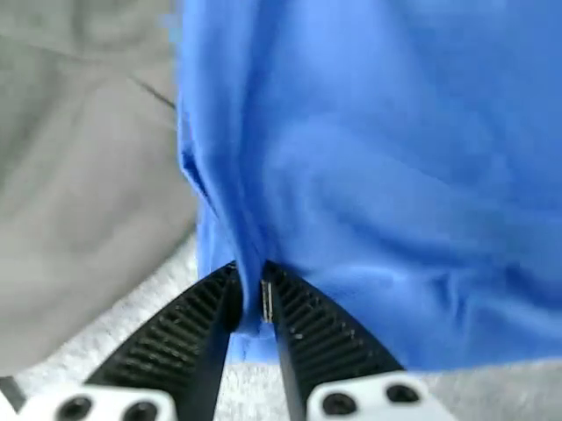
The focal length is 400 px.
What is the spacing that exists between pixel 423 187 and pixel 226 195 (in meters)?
0.067

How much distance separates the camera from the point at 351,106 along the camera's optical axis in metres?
0.132

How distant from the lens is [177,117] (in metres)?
0.137

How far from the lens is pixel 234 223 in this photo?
0.129 meters

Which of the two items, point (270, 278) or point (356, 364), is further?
point (270, 278)

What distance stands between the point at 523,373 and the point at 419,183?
0.324ft

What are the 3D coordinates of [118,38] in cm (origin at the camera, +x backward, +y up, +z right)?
(-13.0, 5.4, -4.9)

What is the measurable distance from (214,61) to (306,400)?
96 mm

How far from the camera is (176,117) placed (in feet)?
0.455

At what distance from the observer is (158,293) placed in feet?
0.518

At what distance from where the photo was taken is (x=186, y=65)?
0.398ft

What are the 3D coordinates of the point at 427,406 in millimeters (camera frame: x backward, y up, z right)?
(-70, -35, 27)

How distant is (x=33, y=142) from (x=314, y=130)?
0.324ft

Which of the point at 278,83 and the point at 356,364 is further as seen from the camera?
the point at 278,83

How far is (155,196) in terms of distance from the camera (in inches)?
5.78

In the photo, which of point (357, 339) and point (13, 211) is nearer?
point (357, 339)

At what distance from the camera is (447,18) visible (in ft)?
0.409

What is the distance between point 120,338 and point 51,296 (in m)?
0.032

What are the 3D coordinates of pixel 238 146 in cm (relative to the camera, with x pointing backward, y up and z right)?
(-13.3, 2.0, -1.1)

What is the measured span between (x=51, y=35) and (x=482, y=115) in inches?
5.59

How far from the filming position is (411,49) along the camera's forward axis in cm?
12.7
